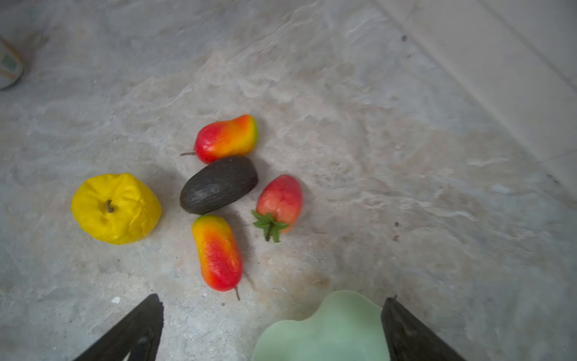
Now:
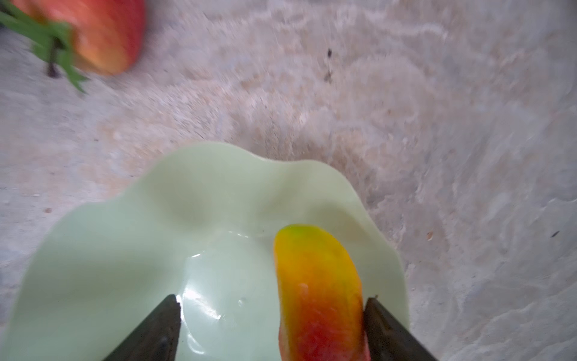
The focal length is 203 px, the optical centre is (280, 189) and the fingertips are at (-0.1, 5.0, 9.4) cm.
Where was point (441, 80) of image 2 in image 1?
[474, 247]
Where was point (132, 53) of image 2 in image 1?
[293, 220]
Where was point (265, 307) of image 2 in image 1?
out of view
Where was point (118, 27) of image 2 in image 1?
[294, 210]
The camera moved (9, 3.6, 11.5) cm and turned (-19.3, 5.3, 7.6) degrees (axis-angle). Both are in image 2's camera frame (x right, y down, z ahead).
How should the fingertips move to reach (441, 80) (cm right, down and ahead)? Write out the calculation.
Same point in image 1: (474, 247)
Lens distortion: small, but non-square pixels can throw off triangulation
Depth by eye ≈ 19.3 cm
Right of the camera ≈ 15.4 cm
Down from the camera ≈ -9.8 cm
Offset = (right, down, depth) - fingertips = (15.4, -9.8, 19.3) - (-0.1, 5.0, 9.4) = (15.5, -14.8, 9.9) cm
Between the fingers? no
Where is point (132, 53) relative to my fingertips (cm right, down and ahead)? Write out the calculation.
Same point in image 1: (293, 220)
Lens distortion: small
Without the rotation = (293, 220) rotated by (19.3, -5.3, -7.6) degrees = (274, 150)
Disparity in x = 274 - 132 = 142 px
Pixels from centre = 274 - 280 = -6 px
Depth = (focal length × move right - pixels from centre × move ahead) / disparity = (203 × 9 - (-6) × 11.5) / 142 = (1827 - (-69)) / 142 = 1896 / 142 = 13.4 cm
Right of the camera ≈ -9.8 cm
Down from the camera ≈ -8.5 cm
Offset = (right, down, depth) - fingertips = (-9.8, -8.5, 13.4) - (-0.1, 5.0, 9.4) = (-9.7, -13.5, 4.0) cm
Between the fingers? no
